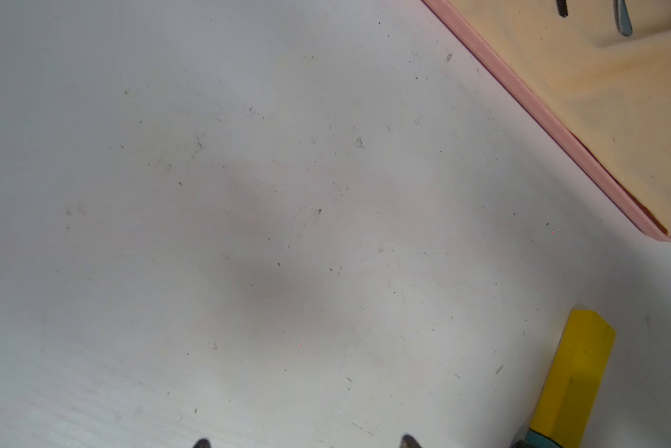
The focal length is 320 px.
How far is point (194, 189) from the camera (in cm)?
15.9
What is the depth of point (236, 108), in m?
0.17
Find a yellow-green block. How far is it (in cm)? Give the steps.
Location: (583, 350)
Edges: (552, 441), (596, 313)
Size in pixels = sqrt((596 - 552)^2 + (441 - 313)^2) = 135 px
Physical size: about 8.9 cm
Depth = focal length * physical size / size in pixels = 320 * 8.9 / 135 = 21.1 cm
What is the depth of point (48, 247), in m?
0.14
